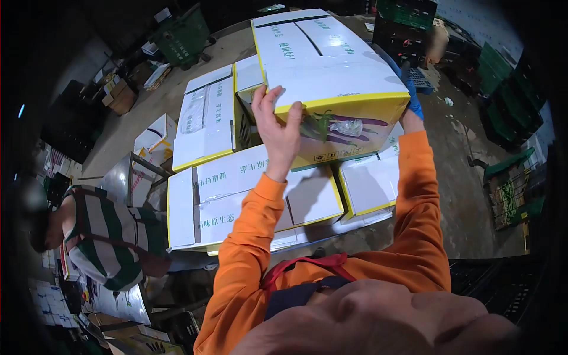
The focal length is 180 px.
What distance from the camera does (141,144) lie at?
6.006ft

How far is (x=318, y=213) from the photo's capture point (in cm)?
48.4

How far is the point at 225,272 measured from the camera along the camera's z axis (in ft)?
0.922

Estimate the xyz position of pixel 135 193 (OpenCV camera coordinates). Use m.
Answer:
(-1.278, 0.069, 1.190)

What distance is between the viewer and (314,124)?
32.5cm

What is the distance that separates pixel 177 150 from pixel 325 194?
593mm

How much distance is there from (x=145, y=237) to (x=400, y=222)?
98.3cm

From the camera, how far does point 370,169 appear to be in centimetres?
50.0

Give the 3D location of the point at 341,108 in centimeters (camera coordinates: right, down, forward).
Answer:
(10.2, -13.6, 28.9)

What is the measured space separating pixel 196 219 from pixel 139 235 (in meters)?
0.430

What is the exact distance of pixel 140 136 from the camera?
1747mm

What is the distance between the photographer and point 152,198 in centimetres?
153.1

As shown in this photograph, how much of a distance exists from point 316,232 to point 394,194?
35.7cm

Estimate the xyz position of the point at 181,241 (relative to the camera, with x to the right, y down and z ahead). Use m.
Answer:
(-0.331, 0.181, 0.504)

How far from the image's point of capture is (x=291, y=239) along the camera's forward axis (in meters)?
0.738

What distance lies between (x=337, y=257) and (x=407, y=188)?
218 mm

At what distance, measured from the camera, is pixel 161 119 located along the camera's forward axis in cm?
176.4
